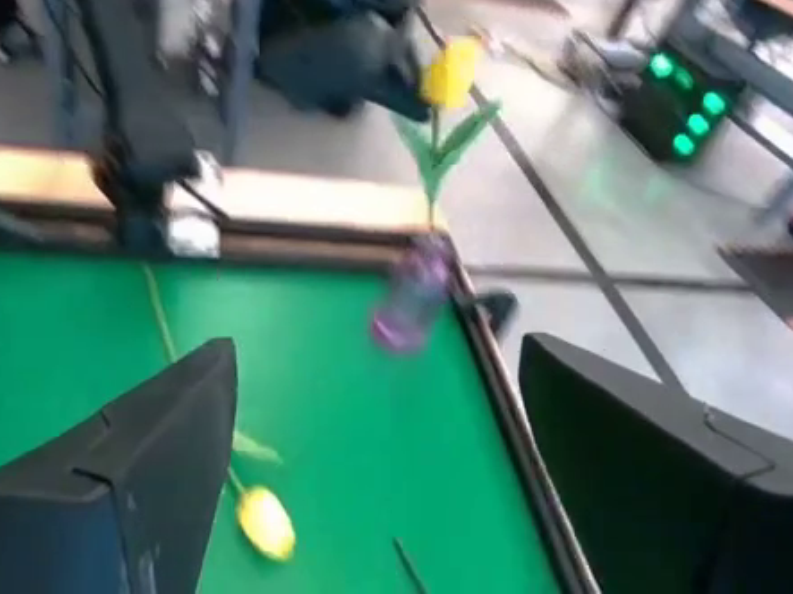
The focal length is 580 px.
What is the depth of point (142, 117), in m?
0.556
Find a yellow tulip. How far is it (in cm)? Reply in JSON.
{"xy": [450, 74], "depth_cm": 40.7}
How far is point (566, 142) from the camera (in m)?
2.985
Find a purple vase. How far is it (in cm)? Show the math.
Location: (407, 313)
Edges: (388, 350), (445, 236)
Size in the image = sqrt((445 - 388)^2 + (350 - 236)^2) = 127 px
Actual size ≈ 13.4 cm
Depth = focal length * actual size / size in the image = 580 * 13.4 / 127 = 61.2 cm
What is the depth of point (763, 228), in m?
2.718
